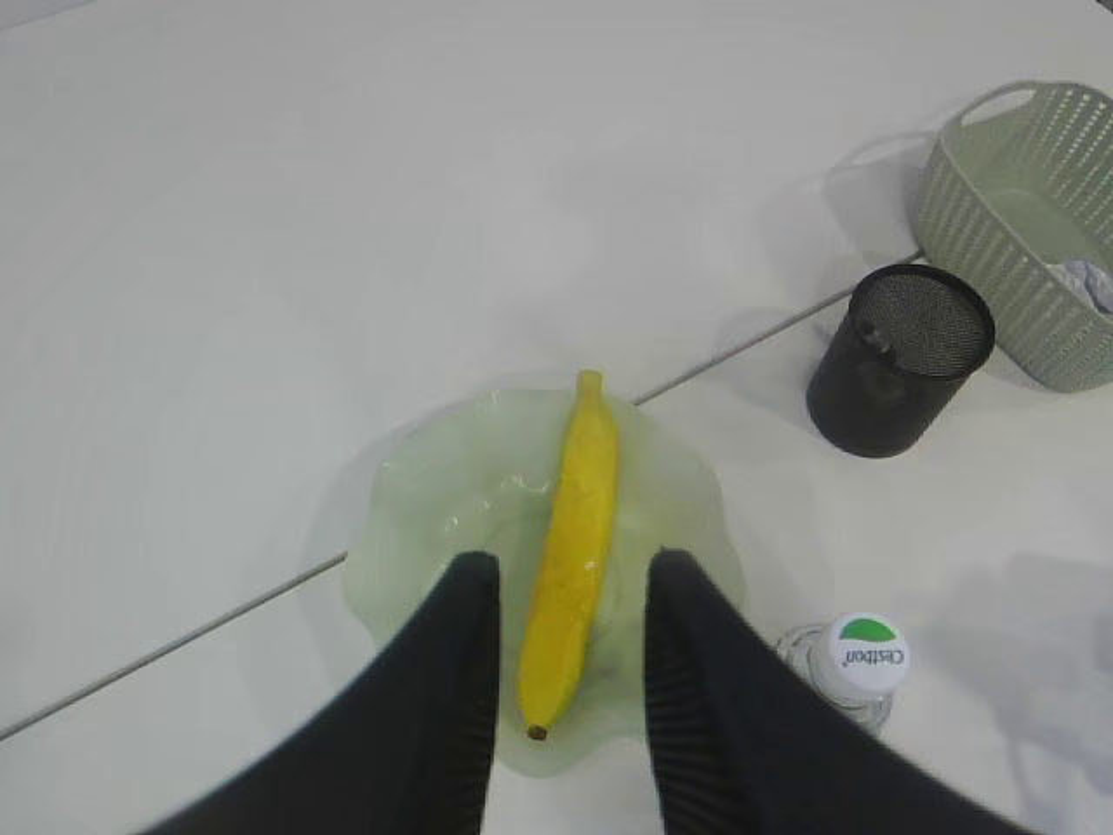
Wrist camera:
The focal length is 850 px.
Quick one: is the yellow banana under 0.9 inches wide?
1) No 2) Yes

1

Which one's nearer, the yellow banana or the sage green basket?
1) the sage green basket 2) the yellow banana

2

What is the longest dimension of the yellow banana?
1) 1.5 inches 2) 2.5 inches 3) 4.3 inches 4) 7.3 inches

4

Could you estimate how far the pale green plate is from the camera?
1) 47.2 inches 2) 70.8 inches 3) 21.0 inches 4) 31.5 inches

3

